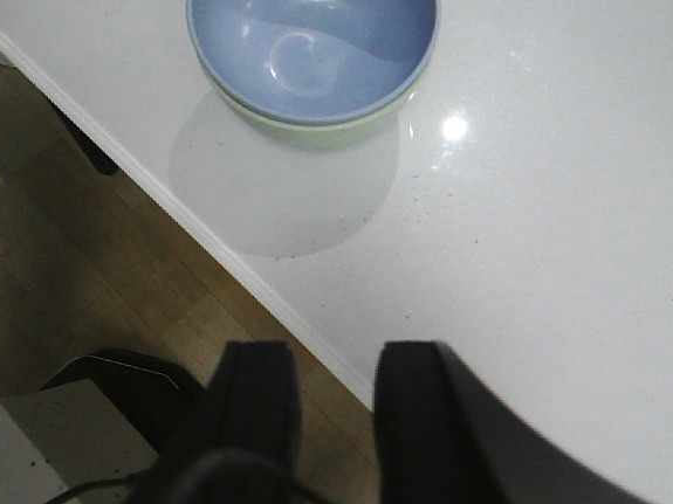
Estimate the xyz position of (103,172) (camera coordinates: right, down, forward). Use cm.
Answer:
(-49.2, -16.8, 120.8)

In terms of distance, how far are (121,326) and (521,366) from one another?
3.163ft

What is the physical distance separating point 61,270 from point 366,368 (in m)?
1.02

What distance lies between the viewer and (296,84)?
0.36m

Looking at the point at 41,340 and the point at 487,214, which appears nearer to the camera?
the point at 487,214

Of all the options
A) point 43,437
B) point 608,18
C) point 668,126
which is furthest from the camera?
point 43,437

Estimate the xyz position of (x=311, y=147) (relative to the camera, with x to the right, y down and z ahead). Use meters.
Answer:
(-0.014, -0.060, 0.332)

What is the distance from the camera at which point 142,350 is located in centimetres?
111.1

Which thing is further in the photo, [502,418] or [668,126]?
[668,126]

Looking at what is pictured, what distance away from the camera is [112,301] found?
1140 millimetres

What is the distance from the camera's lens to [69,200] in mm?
1207

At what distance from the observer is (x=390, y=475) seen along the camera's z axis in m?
0.08

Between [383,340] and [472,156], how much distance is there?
0.13 metres

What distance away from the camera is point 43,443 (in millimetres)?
666

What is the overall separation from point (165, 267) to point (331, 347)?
2.979ft

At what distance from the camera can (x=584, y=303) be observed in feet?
1.07

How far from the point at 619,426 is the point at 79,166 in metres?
1.19

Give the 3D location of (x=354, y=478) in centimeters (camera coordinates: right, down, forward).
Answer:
(3.0, 39.2, 101.9)

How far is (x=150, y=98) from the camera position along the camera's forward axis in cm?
36.9

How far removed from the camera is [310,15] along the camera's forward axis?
0.36 m

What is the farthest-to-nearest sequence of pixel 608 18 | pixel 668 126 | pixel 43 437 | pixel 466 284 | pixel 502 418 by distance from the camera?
pixel 43 437
pixel 608 18
pixel 668 126
pixel 466 284
pixel 502 418

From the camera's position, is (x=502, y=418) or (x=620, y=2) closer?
(x=502, y=418)

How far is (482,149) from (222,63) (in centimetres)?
16.5
